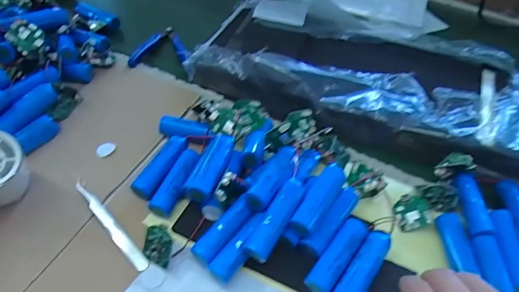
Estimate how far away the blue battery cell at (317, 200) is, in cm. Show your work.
Opposite edges: (339, 166), (298, 231)
Physical size ≈ 6.8 cm
Size in the image = sqrt((339 - 298)^2 + (231 - 166)^2) = 77 px
Focal length ≈ 380 px
Distance = focal length * physical size / size in the image = 380 * 6.8 / 77 = 33.6 cm
